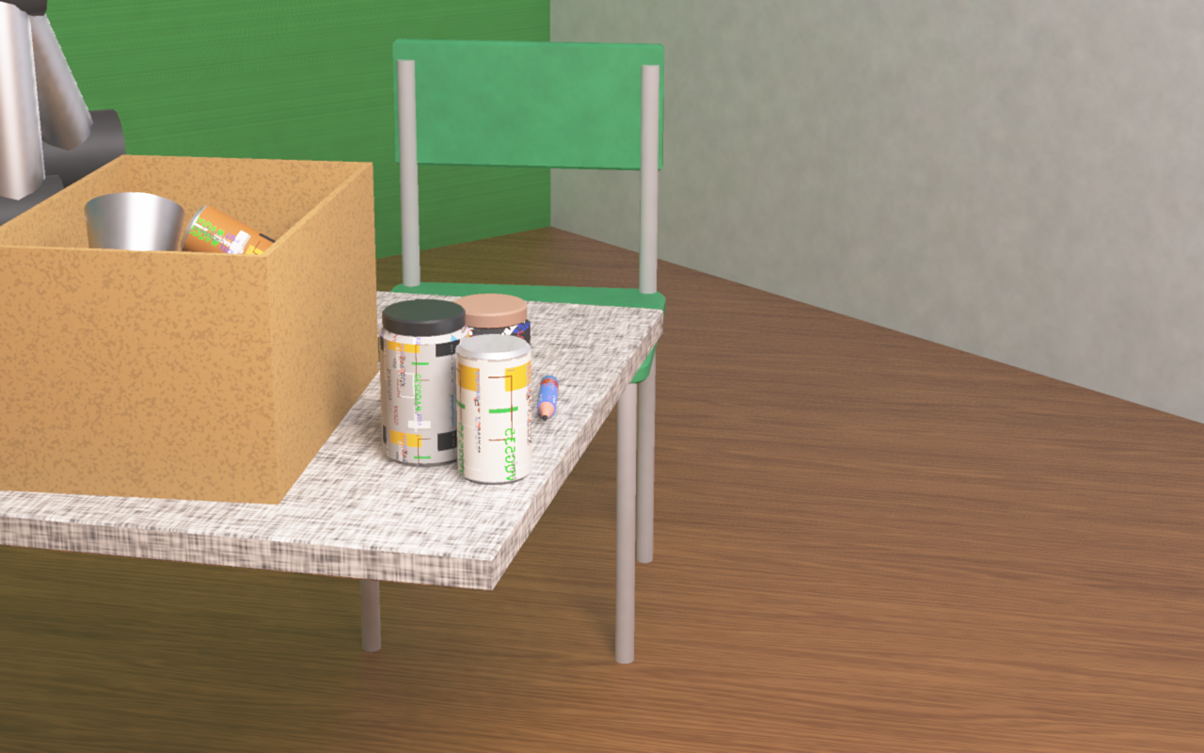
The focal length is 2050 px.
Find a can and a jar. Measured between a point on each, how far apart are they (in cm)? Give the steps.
Can: at (494, 408), depth ≈ 179.0 cm
Jar: at (420, 380), depth ≈ 182.7 cm
Difference across the image ≈ 7.2 cm
Depth difference = 182.7 - 179.0 = 3.7 cm
Total distance = sqrt(difference across the image^2 + depth difference^2) = sqrt(7.2^2 + 3.7^2) = 8.1 cm
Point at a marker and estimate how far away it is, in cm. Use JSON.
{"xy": [547, 397], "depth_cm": 199.0}
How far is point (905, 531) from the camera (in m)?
3.52
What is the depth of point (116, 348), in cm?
174.3
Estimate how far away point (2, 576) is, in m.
3.32
